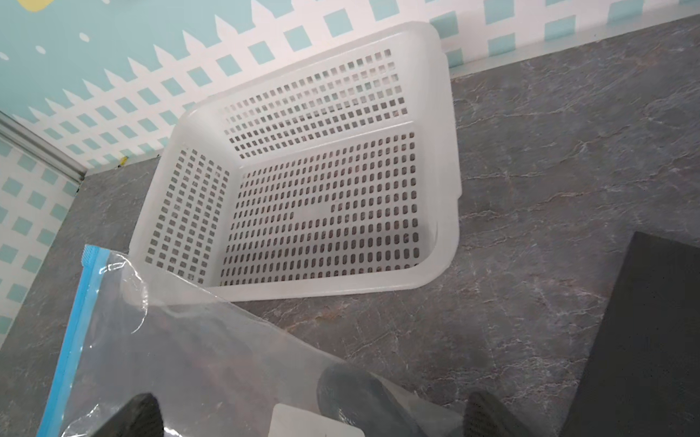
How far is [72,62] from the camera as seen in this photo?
1.789 feet

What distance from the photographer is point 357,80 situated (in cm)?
41.8

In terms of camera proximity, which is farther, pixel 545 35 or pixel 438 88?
pixel 545 35

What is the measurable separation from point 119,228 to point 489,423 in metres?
0.683

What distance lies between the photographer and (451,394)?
309mm

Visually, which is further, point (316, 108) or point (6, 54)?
point (6, 54)

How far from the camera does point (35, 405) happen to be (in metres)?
0.488

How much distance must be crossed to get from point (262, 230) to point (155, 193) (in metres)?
0.138

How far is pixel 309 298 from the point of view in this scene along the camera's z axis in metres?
0.399

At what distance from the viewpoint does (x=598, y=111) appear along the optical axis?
374mm

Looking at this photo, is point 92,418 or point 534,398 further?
point 534,398

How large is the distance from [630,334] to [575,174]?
14.2 cm

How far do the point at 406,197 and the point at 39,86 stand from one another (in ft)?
2.218

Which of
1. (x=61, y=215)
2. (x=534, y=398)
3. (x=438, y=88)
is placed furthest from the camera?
(x=61, y=215)

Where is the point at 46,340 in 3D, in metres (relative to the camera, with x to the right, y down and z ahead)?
(-0.495, 0.186, 0.545)

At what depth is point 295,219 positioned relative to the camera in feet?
1.471

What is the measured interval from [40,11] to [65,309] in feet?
1.422

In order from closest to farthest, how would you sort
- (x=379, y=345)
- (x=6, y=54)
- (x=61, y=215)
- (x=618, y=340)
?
(x=618, y=340) < (x=379, y=345) < (x=6, y=54) < (x=61, y=215)

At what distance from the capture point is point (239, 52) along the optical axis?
50.9 centimetres

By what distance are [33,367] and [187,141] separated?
16.91 inches

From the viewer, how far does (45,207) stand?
739mm

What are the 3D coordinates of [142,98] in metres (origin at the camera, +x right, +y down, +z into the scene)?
(-0.367, -0.198, 0.600)

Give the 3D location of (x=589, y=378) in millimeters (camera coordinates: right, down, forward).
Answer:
(158, 100, 263)
